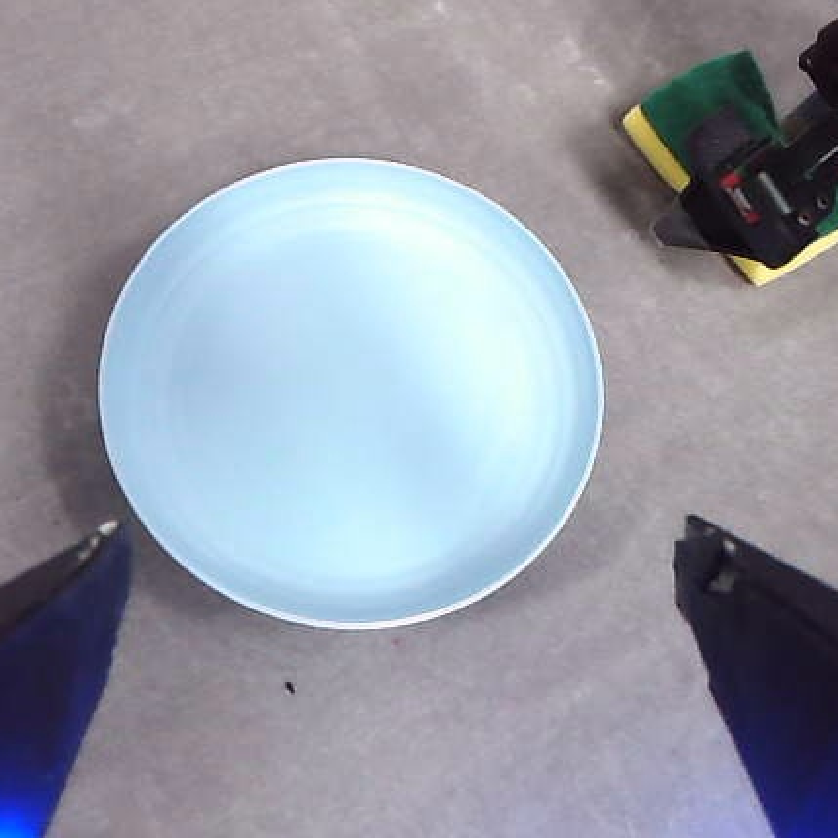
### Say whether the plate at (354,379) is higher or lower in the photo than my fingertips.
higher

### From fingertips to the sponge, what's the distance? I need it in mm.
339

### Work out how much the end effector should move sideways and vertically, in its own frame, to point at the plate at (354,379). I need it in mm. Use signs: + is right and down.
(-22, 64)

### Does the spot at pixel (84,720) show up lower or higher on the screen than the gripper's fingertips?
lower

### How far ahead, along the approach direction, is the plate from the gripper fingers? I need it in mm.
236

